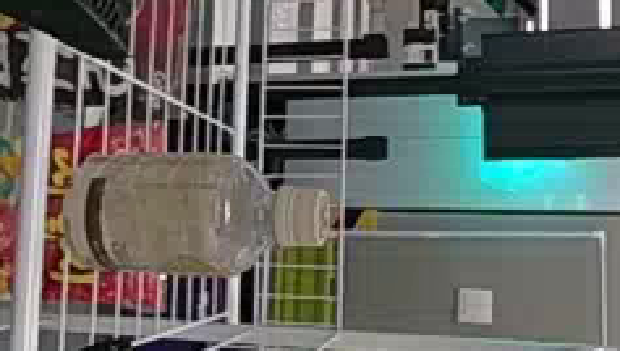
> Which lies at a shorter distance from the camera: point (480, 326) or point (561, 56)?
point (561, 56)
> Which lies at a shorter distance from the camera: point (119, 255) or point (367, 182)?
point (119, 255)
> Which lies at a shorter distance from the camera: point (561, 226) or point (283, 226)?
point (283, 226)
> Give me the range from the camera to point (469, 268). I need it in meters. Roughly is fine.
2.0 m
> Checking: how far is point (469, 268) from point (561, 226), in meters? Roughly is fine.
0.4 m
